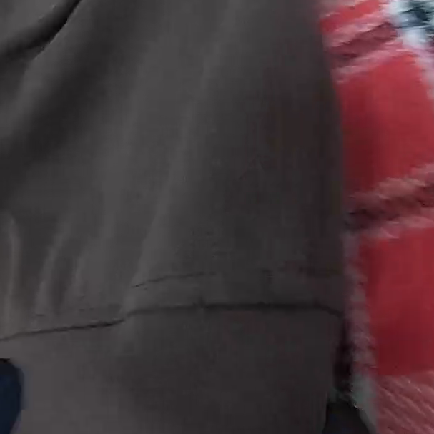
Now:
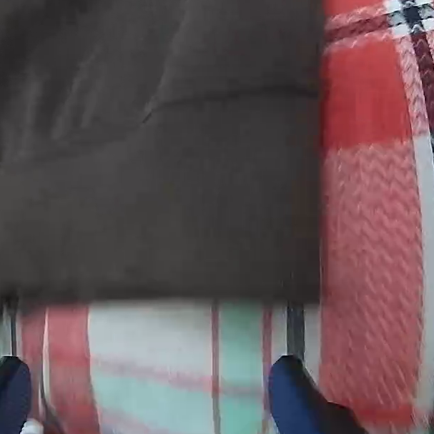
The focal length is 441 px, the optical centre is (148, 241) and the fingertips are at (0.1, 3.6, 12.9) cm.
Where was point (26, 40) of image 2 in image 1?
out of view
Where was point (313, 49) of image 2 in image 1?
[333, 241]
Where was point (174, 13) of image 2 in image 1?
[165, 172]
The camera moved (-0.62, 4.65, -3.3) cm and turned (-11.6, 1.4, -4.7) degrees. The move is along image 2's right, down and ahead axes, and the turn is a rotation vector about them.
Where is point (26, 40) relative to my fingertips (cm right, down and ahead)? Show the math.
Match in image 1: out of view, so can't triangulate
Depth by eye ≈ 22.0 cm
Right of the camera ≈ -6.7 cm
Down from the camera ≈ -11.2 cm
From the fingertips = (right, down, depth) - fingertips = (-6.7, -11.2, 22.0) - (0.1, 3.6, 12.9) = (-6.8, -14.8, 9.1) cm
If I closed now, would that point be between the fingertips? no
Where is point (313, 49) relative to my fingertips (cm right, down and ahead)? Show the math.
Match in image 1: (333, 241)
Lens distortion: too large to triangulate
Depth by eye ≈ 12.7 cm
Right of the camera ≈ 5.4 cm
Down from the camera ≈ -6.3 cm
From the fingertips = (right, down, depth) - fingertips = (5.4, -6.3, 12.7) - (0.1, 3.6, 12.9) = (5.3, -9.9, -0.2) cm
If I closed now, would that point be between the fingertips? no
